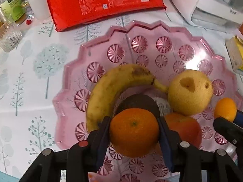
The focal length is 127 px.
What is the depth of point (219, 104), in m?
0.12
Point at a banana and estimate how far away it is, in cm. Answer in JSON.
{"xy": [110, 90], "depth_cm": 14.8}
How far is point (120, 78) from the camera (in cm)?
15.8
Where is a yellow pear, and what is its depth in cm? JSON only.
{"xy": [190, 92], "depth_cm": 15.6}
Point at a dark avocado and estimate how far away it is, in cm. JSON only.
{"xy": [137, 102], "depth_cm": 15.0}
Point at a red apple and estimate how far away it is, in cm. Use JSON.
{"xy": [182, 130], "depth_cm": 13.6}
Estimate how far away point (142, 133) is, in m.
0.09
